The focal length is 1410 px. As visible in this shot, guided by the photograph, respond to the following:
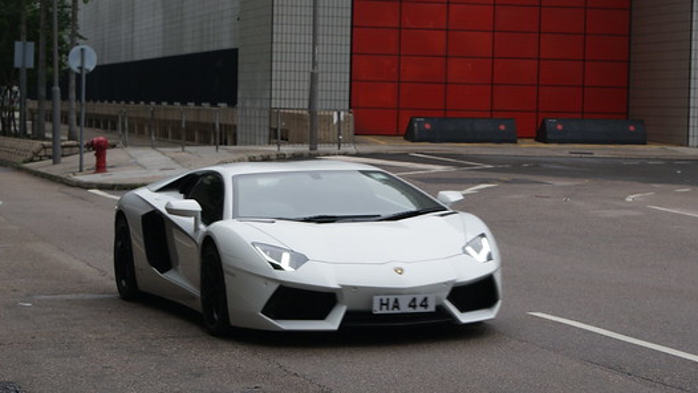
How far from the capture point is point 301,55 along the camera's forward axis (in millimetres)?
45381

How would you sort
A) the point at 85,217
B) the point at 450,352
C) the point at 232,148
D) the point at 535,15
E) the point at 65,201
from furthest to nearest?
the point at 535,15 > the point at 232,148 > the point at 65,201 > the point at 85,217 > the point at 450,352

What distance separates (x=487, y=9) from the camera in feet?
152

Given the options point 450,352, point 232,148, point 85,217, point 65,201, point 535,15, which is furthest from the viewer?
point 535,15

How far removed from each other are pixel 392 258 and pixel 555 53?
38973mm

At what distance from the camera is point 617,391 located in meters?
7.50

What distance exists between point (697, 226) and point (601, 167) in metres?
13.9

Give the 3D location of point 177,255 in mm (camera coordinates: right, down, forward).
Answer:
(-1265, 435, 10397)

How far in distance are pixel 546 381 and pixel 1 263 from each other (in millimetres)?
7890

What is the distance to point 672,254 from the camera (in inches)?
599

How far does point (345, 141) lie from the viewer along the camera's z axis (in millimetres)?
42139

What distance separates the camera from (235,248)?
360 inches

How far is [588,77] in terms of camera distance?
47.4m

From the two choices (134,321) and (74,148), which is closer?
(134,321)

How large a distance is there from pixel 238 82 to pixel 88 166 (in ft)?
50.2

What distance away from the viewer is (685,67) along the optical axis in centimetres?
4349

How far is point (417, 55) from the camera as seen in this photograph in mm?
46034

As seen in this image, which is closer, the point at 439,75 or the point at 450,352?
the point at 450,352

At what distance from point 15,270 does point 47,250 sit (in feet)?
6.64

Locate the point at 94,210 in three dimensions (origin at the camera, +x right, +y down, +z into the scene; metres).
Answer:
(-4.02, 0.22, 22.33)

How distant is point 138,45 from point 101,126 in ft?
33.2

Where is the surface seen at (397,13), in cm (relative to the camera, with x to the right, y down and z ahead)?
(157, -593, 4592)

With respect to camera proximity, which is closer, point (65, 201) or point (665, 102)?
point (65, 201)
